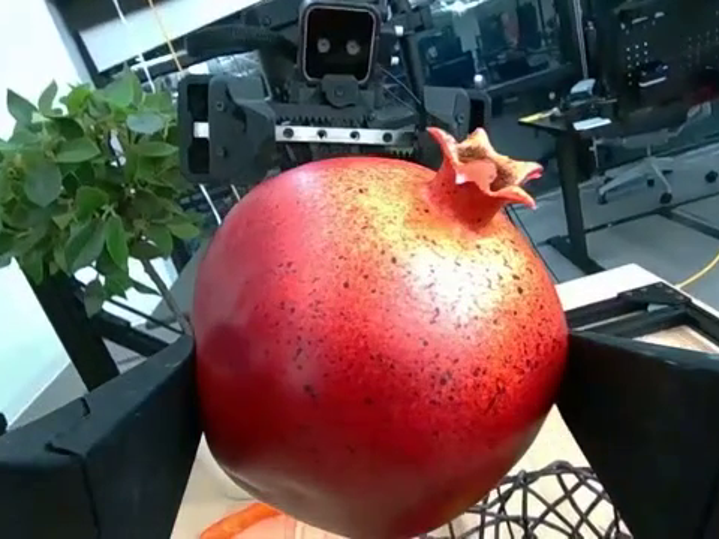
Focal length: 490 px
(1) How much farther into the scene does pixel (114,59) lie than pixel (104,334)?
[A] 12.99 m
[B] 2.71 m
[C] 5.93 m
Solution: B
(2) Compute the depth of the red pomegranate seen at (382,345) in camera coordinates.
[A] 0.03 m
[B] 0.02 m
[C] 0.08 m
[D] 0.05 m
Solution: C
(3) How much distance separates the camera from pixel (156,42)?
[A] 4.88 m
[B] 3.27 m
Solution: B
